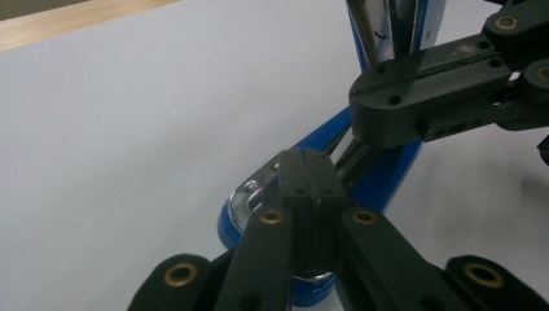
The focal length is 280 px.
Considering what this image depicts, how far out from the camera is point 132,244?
4.57 inches

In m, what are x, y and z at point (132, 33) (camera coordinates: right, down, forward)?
(-0.115, -0.100, 0.228)

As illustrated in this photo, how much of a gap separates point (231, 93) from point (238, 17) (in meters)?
0.120

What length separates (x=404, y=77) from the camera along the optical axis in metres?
0.077

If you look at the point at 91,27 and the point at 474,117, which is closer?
the point at 474,117

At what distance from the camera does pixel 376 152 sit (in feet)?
0.432

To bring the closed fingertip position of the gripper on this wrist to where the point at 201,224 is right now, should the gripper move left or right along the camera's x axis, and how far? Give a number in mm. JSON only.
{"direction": "left", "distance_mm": 43}

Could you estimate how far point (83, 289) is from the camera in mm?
103

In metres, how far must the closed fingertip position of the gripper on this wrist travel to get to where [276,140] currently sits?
0.055

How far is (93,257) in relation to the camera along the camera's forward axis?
111 mm

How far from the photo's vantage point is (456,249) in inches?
5.13

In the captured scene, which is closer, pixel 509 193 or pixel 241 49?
pixel 509 193

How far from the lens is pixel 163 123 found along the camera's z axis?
0.537 feet

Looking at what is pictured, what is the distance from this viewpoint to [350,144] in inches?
4.95

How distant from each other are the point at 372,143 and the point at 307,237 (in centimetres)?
3.7

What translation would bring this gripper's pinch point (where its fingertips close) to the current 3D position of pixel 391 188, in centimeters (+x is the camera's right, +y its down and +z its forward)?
(4.8, 1.0, 2.5)

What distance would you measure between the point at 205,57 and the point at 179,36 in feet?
0.124

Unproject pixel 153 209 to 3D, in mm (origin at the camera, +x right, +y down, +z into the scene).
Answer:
(-55, 25, 127)

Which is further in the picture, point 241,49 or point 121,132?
point 241,49

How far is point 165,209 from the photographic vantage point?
12.8cm

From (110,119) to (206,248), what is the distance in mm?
99

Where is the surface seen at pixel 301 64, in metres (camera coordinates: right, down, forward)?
(0.022, -0.072, 0.223)

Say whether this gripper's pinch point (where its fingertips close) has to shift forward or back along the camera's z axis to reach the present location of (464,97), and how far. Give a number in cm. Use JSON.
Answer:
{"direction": "back", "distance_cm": 3.9}

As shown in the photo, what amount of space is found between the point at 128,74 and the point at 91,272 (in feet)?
0.440

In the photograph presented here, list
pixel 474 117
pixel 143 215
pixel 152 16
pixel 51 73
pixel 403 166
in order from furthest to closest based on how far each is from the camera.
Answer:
1. pixel 152 16
2. pixel 51 73
3. pixel 403 166
4. pixel 143 215
5. pixel 474 117

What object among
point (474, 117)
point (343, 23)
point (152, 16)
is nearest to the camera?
point (474, 117)

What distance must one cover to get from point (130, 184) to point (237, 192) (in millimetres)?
56
